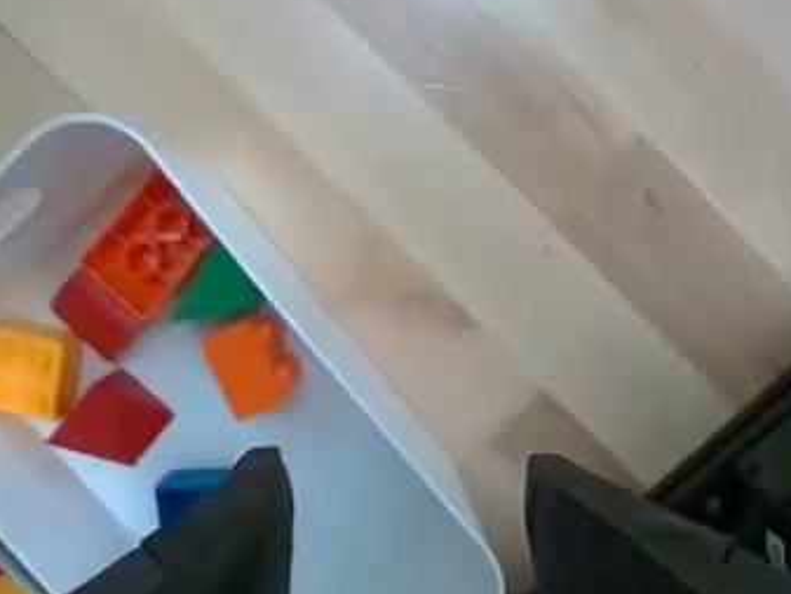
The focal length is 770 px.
The gap between the jaw tips and the green block near (219, 297) is about 17 cm.
The Euclidean distance from the gripper fingertips to the red block near (120, 416) is 22 cm.
